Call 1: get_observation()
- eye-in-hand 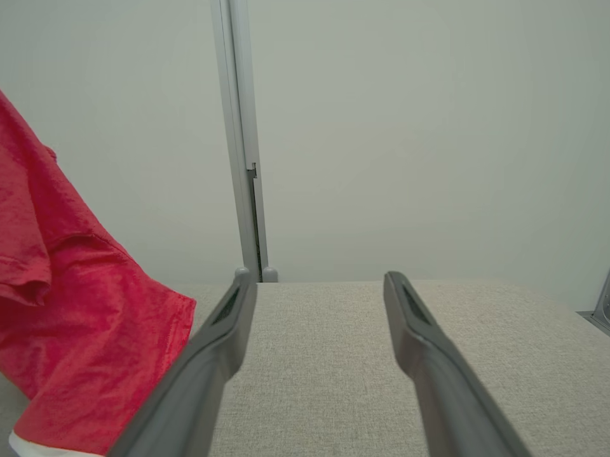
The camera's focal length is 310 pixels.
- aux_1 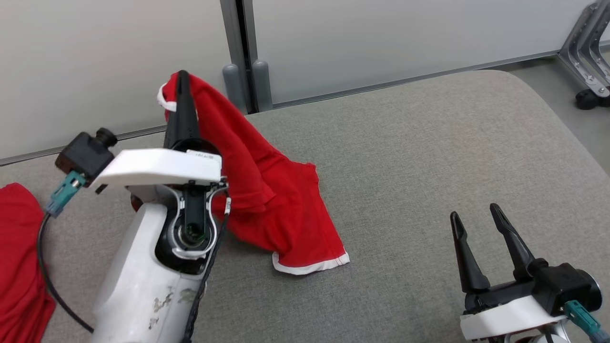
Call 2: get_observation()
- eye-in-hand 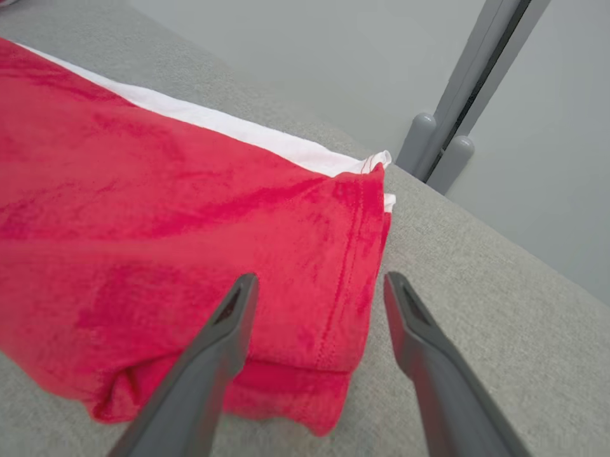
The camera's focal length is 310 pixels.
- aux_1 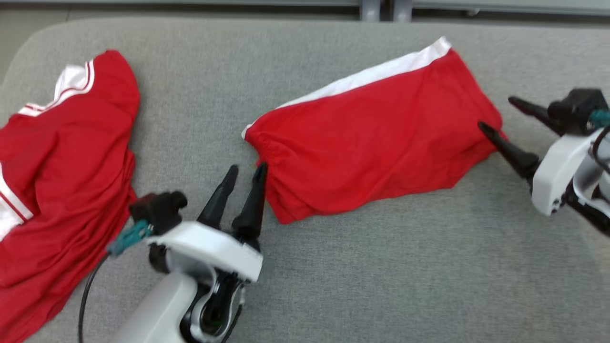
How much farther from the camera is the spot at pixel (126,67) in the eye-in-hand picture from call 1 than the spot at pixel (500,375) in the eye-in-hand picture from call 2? 470 mm
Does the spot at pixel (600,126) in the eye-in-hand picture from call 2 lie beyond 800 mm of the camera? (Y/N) N
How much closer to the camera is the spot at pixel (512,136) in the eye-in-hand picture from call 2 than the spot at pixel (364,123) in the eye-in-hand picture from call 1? 272 mm
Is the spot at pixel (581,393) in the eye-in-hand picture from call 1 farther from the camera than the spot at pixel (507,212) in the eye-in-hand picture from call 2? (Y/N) N
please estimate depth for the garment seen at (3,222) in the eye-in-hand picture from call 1 194 mm
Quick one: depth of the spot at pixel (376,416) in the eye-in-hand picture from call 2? 148 mm
